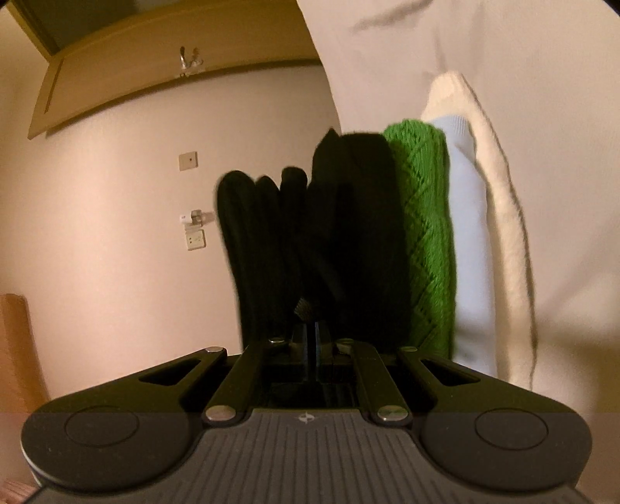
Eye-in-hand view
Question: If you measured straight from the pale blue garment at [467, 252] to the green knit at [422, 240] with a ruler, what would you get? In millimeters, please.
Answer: Looks like 41 mm.

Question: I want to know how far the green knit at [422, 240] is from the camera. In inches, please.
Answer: Looks like 8.3 in.

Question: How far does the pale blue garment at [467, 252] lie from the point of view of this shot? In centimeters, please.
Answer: I'd estimate 21.0 cm.

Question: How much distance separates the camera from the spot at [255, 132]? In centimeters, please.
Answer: Close to 131.6 cm.

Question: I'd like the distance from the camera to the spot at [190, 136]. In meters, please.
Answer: 1.240 m.

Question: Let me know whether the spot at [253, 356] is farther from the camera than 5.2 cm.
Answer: Yep.

